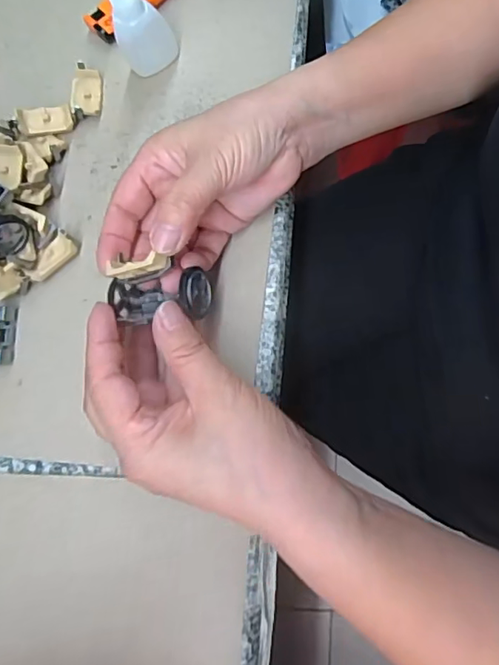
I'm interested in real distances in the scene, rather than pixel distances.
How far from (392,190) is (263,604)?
29.7 cm

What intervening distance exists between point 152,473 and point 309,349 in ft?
0.773

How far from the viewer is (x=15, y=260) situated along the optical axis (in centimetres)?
31.4

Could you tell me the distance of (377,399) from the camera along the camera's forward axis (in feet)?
1.447

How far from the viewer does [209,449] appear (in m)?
0.244

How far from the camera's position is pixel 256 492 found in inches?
9.61

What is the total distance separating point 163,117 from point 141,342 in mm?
146

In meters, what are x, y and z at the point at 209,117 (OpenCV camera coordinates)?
(-0.020, -0.121, 0.265)

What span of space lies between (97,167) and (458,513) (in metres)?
0.377

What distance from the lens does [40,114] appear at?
328mm

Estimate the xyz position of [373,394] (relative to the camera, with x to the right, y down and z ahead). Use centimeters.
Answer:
(10.8, 4.1, 43.9)

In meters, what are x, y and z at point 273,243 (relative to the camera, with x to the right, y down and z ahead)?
(0.017, -0.062, 0.316)

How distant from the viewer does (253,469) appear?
242 mm

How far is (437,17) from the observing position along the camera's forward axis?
280mm

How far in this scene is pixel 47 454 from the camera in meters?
0.327

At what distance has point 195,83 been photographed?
1.073 feet
